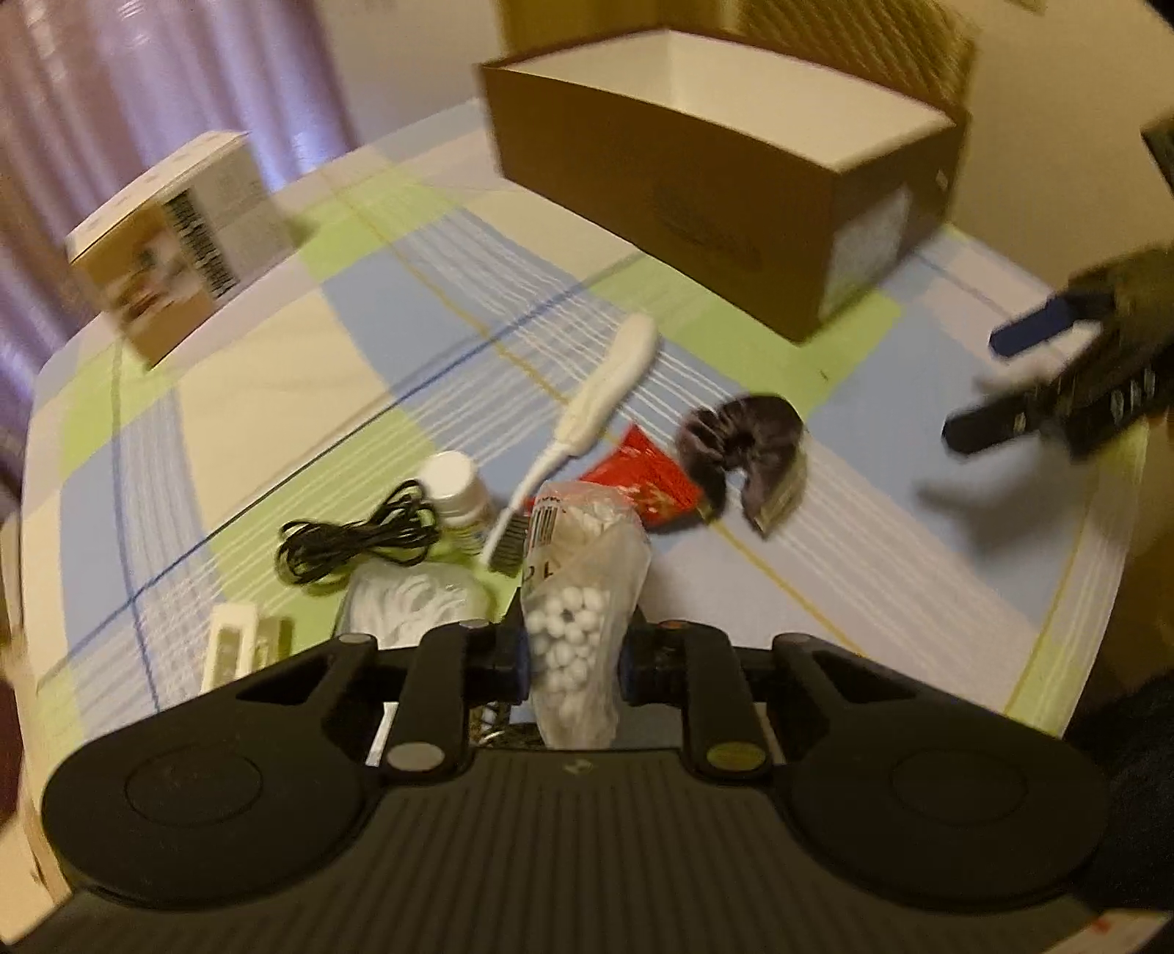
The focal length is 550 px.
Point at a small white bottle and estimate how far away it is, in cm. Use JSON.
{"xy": [450, 478], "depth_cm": 21.9}
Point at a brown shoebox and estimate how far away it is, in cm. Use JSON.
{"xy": [776, 177], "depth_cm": 23.7}
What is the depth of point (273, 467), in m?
0.295
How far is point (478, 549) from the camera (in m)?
0.244
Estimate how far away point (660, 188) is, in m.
0.315
